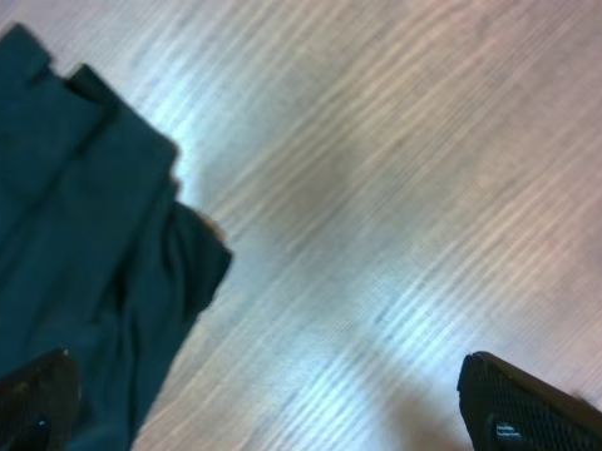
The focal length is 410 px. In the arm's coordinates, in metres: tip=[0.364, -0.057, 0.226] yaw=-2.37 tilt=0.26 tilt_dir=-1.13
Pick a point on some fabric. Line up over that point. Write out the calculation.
Fabric: pixel (42, 252)
Spot straight below the gripper: (244, 215)
Error right in the picture: about -0.157 m
Error up in the picture: about -0.026 m
Picture right, in the arm's axes = (cos(yaw), sin(yaw)) = (cos(-2.37), sin(-2.37)) = (-0.717, -0.697)
Picture up, in the arm's axes = (-sin(yaw), cos(yaw)) = (0.697, -0.717)
Move = error right * picture right + error up * picture up = -0.157 * (-0.717, -0.697) + (-0.026) * (0.697, -0.717) = (0.094, 0.128) m
New position = tip + move = (0.364, -0.057) + (0.094, 0.128) = (0.458, 0.071) m
Length of the move = sqrt(0.094^2 + 0.128^2) = 0.159 m
Lined up before moving (within 0.02 m)? 0.159 >= 0.02, so no
